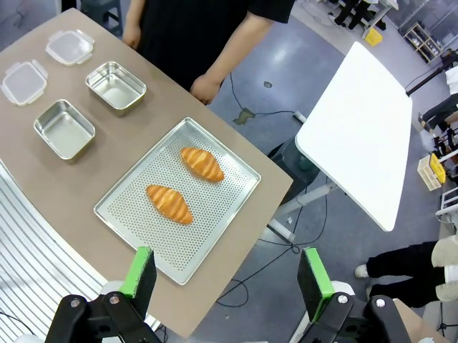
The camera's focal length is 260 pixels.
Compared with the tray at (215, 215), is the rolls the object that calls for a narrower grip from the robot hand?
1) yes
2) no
1

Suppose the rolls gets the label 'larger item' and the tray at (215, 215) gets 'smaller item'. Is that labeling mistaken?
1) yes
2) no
1

